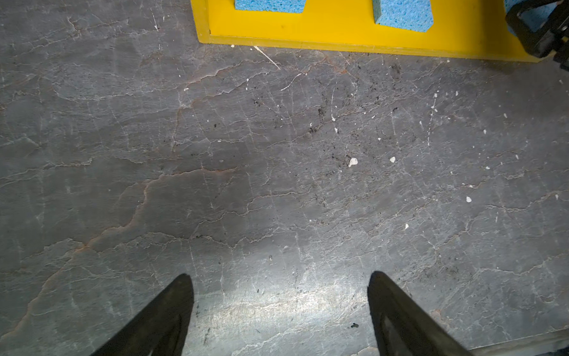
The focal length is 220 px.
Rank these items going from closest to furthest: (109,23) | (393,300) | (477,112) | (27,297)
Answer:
(393,300)
(27,297)
(109,23)
(477,112)

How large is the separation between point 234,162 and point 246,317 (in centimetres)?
13.3

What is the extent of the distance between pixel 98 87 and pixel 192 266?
17.6 cm

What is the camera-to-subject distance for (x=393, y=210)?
24.5cm

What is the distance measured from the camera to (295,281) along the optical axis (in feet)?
0.692

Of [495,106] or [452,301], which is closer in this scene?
[452,301]

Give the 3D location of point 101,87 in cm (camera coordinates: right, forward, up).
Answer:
(-16.9, 19.4, 7.9)

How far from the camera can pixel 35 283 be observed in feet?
0.548

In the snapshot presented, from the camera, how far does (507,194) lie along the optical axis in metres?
0.287

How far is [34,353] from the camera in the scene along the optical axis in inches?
6.40

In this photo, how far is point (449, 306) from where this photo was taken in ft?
0.803

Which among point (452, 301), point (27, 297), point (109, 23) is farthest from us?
point (452, 301)

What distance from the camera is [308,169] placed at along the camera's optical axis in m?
0.229

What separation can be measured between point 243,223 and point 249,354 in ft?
0.342

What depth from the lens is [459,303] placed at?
9.76 inches

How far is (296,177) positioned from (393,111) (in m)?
0.149

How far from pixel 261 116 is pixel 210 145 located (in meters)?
0.059

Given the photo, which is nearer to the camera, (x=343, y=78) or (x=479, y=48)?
(x=343, y=78)

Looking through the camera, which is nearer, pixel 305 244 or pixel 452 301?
pixel 305 244

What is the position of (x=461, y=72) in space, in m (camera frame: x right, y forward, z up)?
(0.248, 0.299, 0.138)

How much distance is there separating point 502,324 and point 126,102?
1.502 ft

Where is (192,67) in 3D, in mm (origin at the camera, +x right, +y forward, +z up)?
(-94, 215, 106)

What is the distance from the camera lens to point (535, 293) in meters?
0.274
